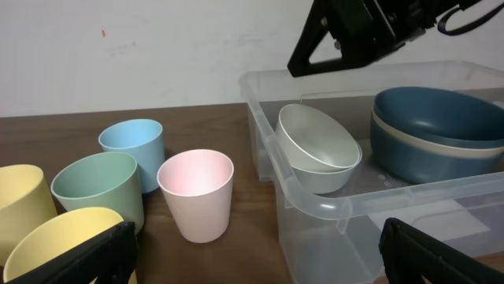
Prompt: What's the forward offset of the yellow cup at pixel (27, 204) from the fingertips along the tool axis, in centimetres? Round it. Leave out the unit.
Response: 11

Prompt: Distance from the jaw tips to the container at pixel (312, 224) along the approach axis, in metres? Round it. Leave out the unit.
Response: 0.05

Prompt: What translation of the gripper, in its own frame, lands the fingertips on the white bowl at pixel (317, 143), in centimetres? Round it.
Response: 9 right; 9 down; 27 forward

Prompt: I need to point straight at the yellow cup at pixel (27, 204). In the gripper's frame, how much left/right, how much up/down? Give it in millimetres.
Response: 210 left; 83 down

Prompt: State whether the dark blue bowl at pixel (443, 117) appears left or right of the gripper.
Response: right

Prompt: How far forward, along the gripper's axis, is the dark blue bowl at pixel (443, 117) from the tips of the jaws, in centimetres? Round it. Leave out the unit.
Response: 29

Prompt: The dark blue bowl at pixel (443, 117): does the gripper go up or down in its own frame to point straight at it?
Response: down

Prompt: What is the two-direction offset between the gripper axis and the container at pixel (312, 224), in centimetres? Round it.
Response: 4 right; 5 down

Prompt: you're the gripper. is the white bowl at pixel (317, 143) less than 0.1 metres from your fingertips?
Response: No.

